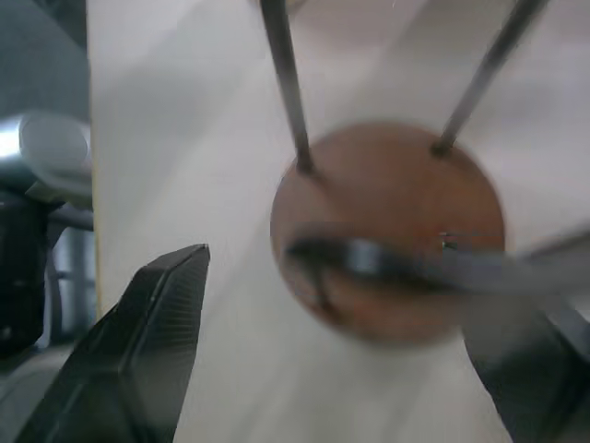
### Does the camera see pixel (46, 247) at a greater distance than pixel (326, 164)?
Yes.

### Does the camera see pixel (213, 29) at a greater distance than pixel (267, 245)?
Yes.

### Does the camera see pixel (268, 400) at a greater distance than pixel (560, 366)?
Yes.

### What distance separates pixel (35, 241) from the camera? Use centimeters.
32.3cm.

